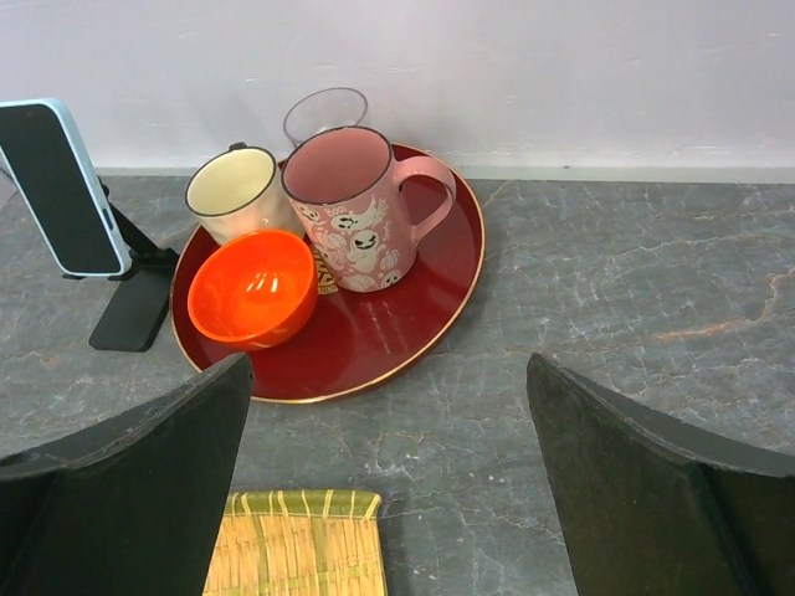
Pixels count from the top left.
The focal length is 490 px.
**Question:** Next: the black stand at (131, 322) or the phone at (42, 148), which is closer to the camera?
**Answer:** The phone

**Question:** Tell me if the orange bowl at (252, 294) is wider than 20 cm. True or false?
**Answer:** False

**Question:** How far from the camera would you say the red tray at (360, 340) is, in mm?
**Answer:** Approximately 409 mm

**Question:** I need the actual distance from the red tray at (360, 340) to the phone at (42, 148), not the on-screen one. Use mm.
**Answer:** Approximately 296 mm

